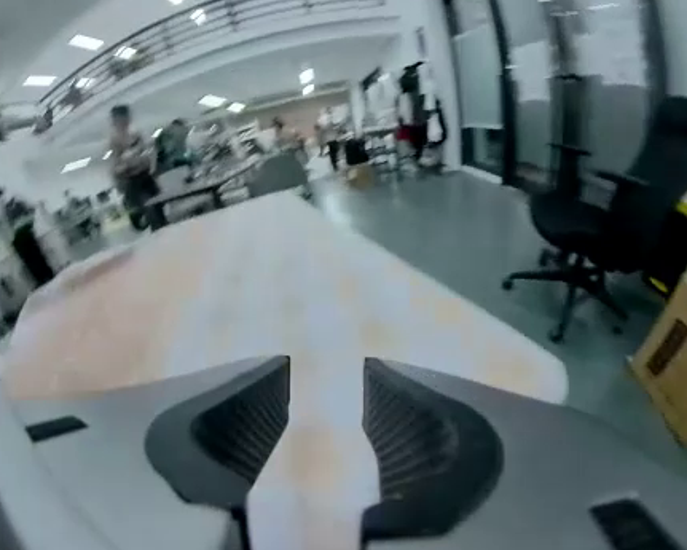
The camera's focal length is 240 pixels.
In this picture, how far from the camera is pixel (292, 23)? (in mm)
2365
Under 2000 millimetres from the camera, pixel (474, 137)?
No
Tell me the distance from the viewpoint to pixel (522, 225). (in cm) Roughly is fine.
170
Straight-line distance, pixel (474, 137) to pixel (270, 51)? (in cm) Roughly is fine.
338
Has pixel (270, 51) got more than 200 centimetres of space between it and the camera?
Yes
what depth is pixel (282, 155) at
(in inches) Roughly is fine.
61
